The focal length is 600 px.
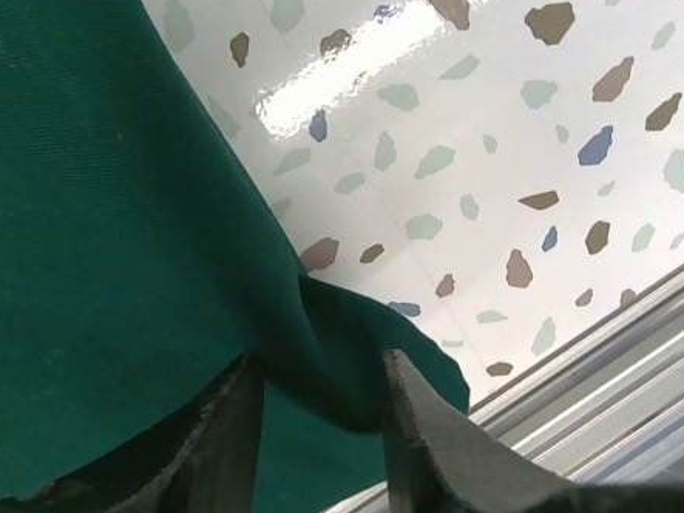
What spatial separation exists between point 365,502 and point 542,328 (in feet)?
0.407

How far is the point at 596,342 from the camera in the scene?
294 mm

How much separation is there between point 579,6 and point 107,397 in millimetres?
223

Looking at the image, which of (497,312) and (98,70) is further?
(497,312)

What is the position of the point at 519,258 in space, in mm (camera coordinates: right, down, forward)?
(77, 1, 258)

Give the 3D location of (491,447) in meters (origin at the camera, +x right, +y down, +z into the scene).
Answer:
(0.022, 0.028, 0.088)

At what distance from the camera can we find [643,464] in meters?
0.339

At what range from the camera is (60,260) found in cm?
19.2

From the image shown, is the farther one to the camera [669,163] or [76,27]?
[669,163]

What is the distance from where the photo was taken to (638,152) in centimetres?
24.9

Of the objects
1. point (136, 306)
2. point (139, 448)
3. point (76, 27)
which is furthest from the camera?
point (136, 306)

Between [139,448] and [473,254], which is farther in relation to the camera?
[473,254]

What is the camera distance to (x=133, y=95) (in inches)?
6.91

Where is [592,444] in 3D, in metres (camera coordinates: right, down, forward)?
(0.137, 0.103, 0.324)

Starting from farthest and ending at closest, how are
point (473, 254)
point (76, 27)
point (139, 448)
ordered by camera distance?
point (473, 254), point (76, 27), point (139, 448)

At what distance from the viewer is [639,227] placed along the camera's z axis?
268 millimetres

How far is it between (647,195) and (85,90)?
227mm

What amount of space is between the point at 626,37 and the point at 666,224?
92 mm

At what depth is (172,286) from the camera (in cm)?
20.5

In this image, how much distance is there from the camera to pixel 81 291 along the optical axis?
0.652 feet

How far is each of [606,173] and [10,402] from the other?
0.246m

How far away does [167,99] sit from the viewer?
7.02 inches

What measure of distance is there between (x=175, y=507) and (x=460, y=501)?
0.108 ft
